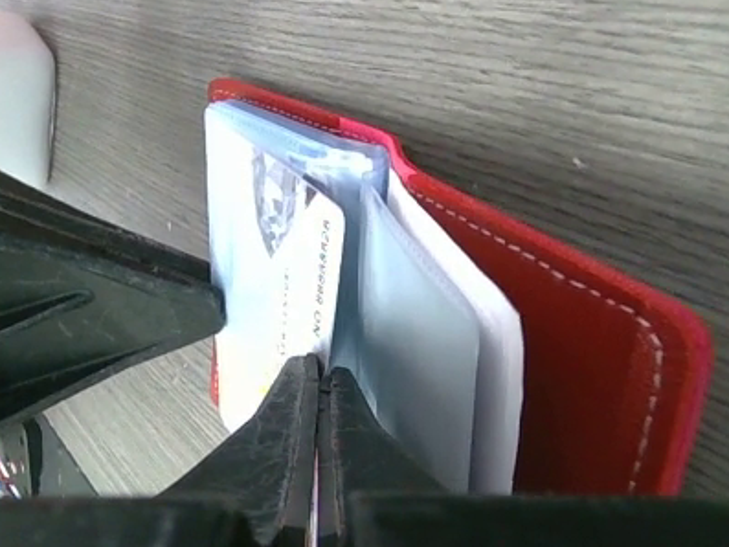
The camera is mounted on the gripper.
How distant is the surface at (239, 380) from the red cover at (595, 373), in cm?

That's roughly 11.2 centimetres.

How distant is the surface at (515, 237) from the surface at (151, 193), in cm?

That's roughly 17.3 centimetres.

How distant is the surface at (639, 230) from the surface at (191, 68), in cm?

That's roughly 14.9 centimetres.

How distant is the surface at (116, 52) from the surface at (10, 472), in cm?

That's roughly 33.2 centimetres.

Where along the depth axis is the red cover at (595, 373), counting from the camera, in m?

Around 0.103 metres.

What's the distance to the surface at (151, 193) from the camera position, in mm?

The depth is 251 millimetres.

